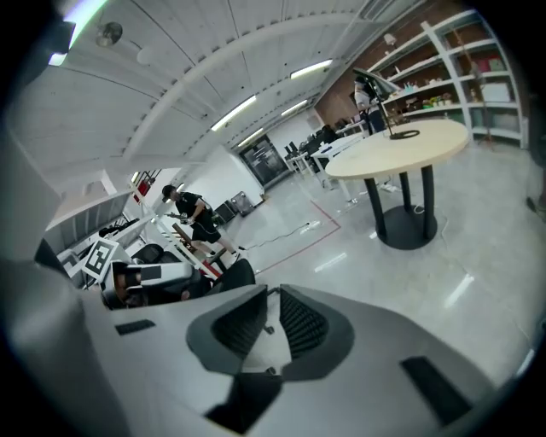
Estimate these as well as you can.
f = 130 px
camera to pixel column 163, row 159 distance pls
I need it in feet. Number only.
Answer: 7.5
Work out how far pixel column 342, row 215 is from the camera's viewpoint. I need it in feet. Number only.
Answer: 5.0
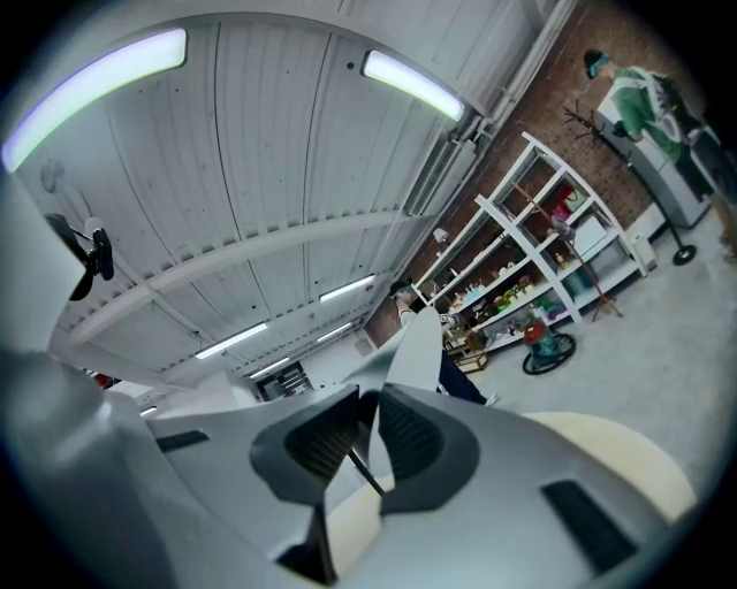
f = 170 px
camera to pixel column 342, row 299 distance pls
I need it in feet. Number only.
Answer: 14.5
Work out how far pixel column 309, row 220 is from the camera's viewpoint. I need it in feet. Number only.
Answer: 6.1
